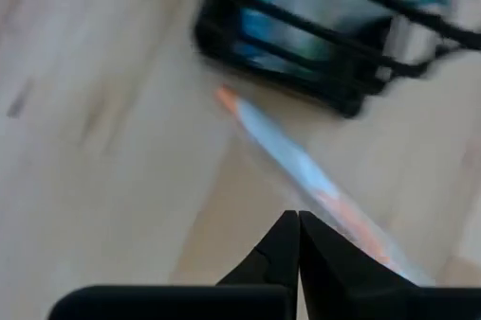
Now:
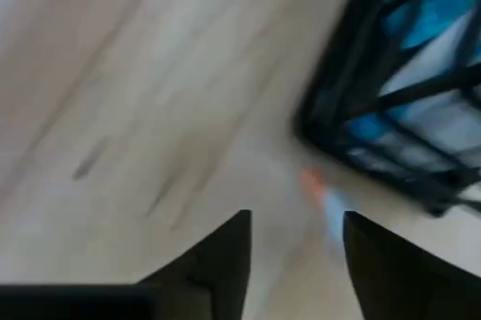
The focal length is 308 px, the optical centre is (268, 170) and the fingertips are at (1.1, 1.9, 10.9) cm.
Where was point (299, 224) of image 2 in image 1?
[220, 146]
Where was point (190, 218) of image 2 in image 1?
[118, 146]
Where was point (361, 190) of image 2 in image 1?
[282, 104]
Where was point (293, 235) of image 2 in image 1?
[215, 158]
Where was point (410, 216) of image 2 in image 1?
[331, 123]
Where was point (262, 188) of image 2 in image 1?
[183, 113]
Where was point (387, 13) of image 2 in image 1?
out of view
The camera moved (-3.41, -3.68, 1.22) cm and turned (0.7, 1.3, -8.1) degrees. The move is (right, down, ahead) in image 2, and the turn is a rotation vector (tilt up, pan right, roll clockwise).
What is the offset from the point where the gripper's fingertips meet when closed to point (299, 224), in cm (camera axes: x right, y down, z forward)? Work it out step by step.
Match in image 1: (220, 146)
Lens distortion: small
Without the rotation = (220, 146) rotated by (-0.7, -1.3, 8.1) degrees = (217, 143)
Disparity in x = 217 - 299 = -82 px
Pixels from centre = 217 - 268 = -51 px
Depth = (focal length · move right - pixels from centre · move ahead) / disparity = (308 · (-3.41) - (-51) · 1.22) / (-82) = (-1050.28 - (-62.22)) / (-82) = -988.06 / (-82) = 12.0 cm
Right of the camera = (x - centre x) · depth / focal length = (299 - 268) · 12.0 / 308 = 1.2 cm
Down from the camera = (y - centre y) · depth / focal length = (224 - 170) · 12.0 / 308 = 2.1 cm
Offset = (right, down, depth) - fingertips = (1.2, 2.1, 12.0) - (1.1, 1.9, 10.9) = (0.1, 0.2, 1.1) cm
If I closed now, would that point be between the fingertips? maybe
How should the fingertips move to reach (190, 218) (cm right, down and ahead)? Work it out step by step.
Match in image 1: (118, 146)
Lens distortion: small
Without the rotation = (118, 146) rotated by (-0.7, -1.3, 8.1) degrees = (114, 128)
Disparity in y = 128 - 218 = -90 px
Pixels from centre = 128 - 170 = -42 px
Depth = (focal length · move down - pixels from centre · move ahead) / disparity = (308 · (-3.68) - (-42) · 1.22) / (-90) = (-1133.44 - (-51.24)) / (-90) = -1082.2 / (-90) = 12.0 cm
Right of the camera = (x - centre x) · depth / focal length = (190 - 268) · 12.0 / 308 = -3.0 cm
Down from the camera = (y - centre y) · depth / focal length = (218 - 170) · 12.0 / 308 = 1.9 cm
Offset = (right, down, depth) - fingertips = (-3.0, 1.9, 12.0) - (1.1, 1.9, 10.9) = (-4.1, 0.0, 1.1) cm
If I closed now, would that point be between the fingertips? maybe
